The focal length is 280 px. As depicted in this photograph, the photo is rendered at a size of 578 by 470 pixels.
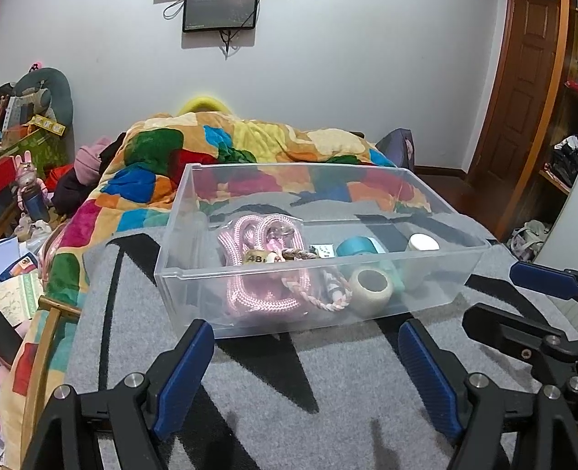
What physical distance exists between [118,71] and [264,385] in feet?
5.817

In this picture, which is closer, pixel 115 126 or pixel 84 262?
pixel 84 262

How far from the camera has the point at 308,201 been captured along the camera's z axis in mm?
316

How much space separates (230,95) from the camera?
1502 millimetres

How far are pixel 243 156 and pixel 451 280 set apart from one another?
0.697 meters

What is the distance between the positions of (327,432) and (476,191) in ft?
8.337

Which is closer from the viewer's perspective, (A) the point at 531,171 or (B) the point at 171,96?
(A) the point at 531,171

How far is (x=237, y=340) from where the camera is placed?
19.6 centimetres

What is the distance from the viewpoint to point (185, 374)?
0.078 m

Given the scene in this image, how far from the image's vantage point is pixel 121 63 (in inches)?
46.28

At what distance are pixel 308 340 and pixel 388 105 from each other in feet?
6.406

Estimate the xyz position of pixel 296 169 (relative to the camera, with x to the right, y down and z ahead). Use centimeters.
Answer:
(0.8, -6.9, 29.1)

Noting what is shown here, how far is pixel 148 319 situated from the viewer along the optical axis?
0.201 metres

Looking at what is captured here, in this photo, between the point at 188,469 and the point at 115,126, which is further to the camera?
the point at 115,126

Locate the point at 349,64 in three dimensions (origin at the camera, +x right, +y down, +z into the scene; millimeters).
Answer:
(361, -1085, 1514)

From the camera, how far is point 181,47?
1.243 m

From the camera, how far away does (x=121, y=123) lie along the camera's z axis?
1.394 m

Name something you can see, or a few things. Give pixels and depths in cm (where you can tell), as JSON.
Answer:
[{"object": "grey striped blanket", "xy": [307, 411], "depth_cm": 15.4}, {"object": "teal tape roll", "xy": [354, 246], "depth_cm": 24.2}, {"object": "white tape roll", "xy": [370, 287], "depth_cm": 19.0}, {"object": "pink braided cord", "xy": [268, 305]}]
